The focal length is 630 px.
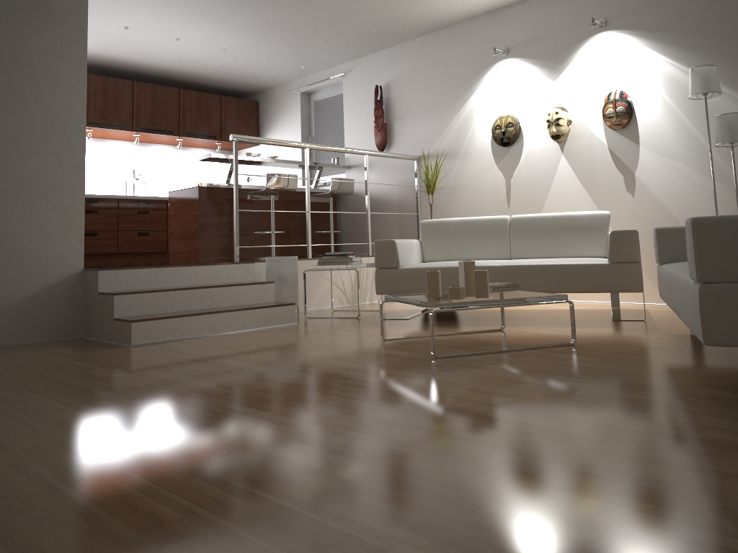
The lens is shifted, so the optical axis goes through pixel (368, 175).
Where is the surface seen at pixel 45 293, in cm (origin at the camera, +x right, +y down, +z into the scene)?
(-209, 76, 407)

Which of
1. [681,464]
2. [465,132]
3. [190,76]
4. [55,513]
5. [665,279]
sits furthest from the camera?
[190,76]

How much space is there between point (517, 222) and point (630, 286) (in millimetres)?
1103

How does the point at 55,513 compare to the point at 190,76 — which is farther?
the point at 190,76

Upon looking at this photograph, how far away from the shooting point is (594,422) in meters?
1.80

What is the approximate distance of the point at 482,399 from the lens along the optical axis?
212 centimetres

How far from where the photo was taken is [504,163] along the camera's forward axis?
6.04m

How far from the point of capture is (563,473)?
1.41 meters

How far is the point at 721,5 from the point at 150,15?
4902 millimetres

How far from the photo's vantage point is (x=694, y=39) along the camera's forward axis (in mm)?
4866

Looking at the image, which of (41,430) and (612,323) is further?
(612,323)

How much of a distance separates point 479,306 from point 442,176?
3603mm

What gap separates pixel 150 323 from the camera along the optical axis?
3.77 m

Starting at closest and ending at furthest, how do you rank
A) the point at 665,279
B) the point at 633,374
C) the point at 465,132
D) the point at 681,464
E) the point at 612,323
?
the point at 681,464 → the point at 633,374 → the point at 665,279 → the point at 612,323 → the point at 465,132

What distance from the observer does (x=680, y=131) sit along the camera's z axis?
490 centimetres

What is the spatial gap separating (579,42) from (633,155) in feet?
3.68

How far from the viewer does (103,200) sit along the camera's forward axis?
7.35m

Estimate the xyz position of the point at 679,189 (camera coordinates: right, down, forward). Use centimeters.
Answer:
(240, 10, 488)

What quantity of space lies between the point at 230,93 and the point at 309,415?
7.51 m

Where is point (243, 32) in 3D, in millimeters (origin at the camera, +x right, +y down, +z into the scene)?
(-1302, -1489, 6572)

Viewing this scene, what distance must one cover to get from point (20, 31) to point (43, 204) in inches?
45.2

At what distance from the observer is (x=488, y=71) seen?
623cm

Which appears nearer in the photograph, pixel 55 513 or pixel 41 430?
pixel 55 513
